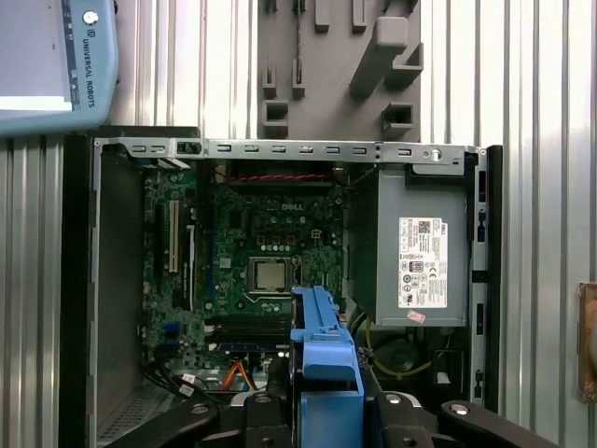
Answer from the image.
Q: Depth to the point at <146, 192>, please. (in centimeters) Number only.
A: 44.7
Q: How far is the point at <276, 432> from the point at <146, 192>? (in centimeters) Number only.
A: 40.9
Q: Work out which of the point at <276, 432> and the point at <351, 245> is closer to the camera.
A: point at <276, 432>
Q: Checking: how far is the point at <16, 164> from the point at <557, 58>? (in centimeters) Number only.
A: 71.2
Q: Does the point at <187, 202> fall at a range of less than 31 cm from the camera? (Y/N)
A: N.
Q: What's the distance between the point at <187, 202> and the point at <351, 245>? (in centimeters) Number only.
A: 20.5
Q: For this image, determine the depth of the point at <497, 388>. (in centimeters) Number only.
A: 30.4
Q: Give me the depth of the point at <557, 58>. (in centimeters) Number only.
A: 48.2
